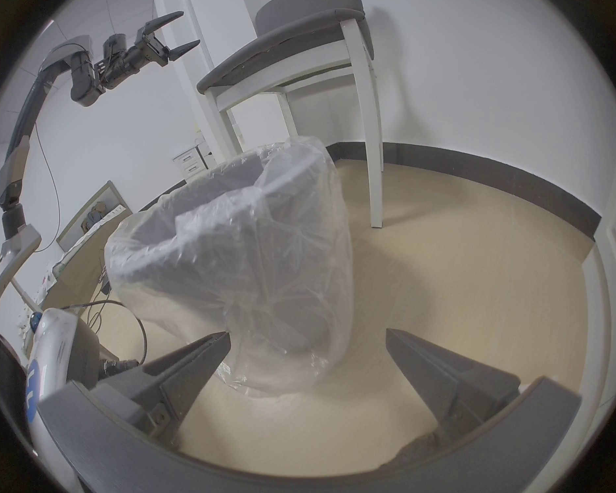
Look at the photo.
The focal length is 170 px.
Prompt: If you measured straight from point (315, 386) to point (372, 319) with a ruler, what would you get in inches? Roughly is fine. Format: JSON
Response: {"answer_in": 5}

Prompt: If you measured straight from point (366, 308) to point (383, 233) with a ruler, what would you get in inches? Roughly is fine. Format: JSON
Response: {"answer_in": 8}

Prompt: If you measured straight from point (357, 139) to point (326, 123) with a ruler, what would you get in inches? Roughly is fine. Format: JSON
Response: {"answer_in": 7}

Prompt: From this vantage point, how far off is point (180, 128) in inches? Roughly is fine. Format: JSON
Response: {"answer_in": 71}

